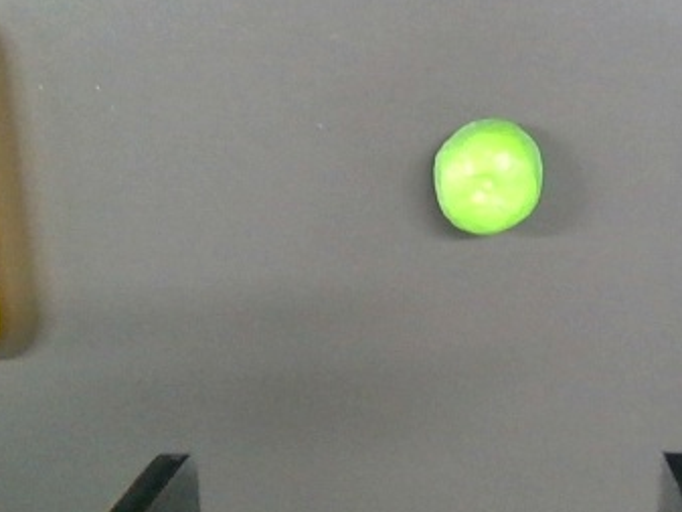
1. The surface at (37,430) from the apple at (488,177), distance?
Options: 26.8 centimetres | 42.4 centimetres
42.4 centimetres
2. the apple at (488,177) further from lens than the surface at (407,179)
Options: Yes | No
No
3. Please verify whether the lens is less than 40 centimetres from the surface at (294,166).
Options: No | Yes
No
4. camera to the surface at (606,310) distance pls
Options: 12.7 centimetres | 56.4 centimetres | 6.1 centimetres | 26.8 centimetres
56.4 centimetres
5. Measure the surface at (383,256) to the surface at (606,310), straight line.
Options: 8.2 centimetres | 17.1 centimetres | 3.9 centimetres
17.1 centimetres
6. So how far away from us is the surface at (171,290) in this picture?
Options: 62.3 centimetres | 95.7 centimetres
62.3 centimetres
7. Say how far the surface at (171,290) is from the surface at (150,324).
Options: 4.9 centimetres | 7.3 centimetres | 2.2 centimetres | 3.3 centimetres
3.3 centimetres
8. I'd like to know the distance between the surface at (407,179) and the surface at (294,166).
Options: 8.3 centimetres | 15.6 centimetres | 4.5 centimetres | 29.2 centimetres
8.3 centimetres
